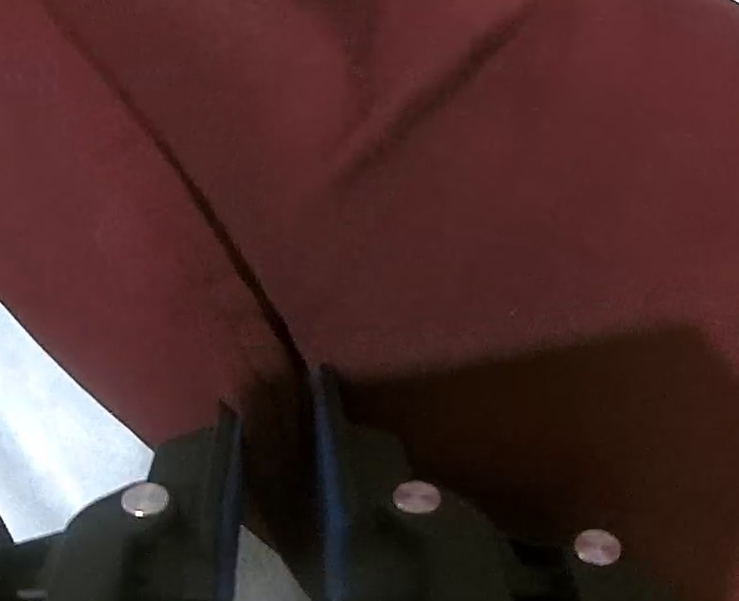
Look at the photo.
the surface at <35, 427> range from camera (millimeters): 209
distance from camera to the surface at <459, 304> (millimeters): 133
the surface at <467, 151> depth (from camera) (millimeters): 139
